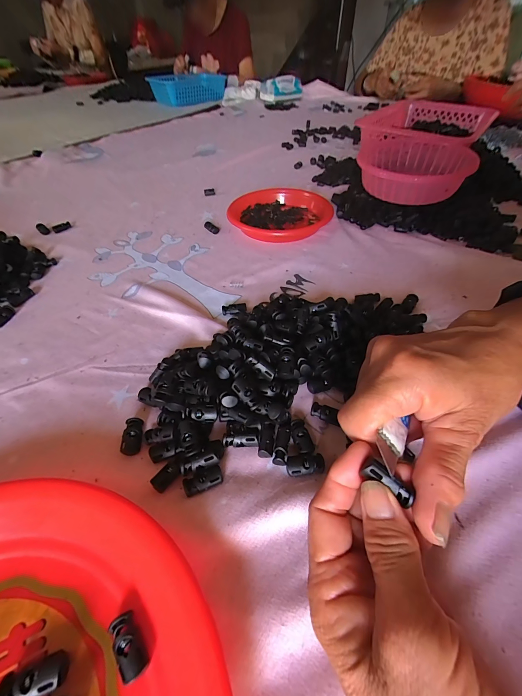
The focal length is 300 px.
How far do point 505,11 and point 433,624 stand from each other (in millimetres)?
1468

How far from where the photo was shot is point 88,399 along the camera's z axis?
267mm

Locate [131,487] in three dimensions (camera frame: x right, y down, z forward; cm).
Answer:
(-9.4, 10.1, 21.5)

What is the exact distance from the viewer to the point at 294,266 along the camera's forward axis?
39.6cm

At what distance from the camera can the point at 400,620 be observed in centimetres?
11.3

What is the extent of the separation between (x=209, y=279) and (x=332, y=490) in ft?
0.968

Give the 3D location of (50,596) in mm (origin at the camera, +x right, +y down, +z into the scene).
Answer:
(-122, 144, 173)

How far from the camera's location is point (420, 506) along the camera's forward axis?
14.2 centimetres

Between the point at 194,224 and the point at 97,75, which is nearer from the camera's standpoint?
the point at 194,224

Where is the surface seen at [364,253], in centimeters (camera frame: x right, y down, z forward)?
(14.3, -13.0, 41.2)

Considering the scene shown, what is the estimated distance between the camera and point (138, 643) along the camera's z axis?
0.510 feet

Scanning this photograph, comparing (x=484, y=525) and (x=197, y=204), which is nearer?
(x=484, y=525)

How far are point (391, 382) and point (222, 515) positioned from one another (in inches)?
5.41

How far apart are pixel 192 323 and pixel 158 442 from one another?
135mm

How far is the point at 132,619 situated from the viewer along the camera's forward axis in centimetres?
16.2

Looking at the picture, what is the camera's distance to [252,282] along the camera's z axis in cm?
38.1

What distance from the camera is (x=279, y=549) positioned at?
0.191 m

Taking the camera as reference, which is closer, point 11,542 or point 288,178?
point 11,542

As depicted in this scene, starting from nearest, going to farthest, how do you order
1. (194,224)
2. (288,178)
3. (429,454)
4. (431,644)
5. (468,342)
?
(431,644) < (429,454) < (468,342) < (194,224) < (288,178)

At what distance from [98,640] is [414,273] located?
43.1 centimetres

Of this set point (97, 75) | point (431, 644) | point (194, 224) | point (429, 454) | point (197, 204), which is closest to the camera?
point (431, 644)

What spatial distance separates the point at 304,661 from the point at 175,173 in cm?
73.7

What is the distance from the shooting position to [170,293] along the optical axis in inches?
14.33
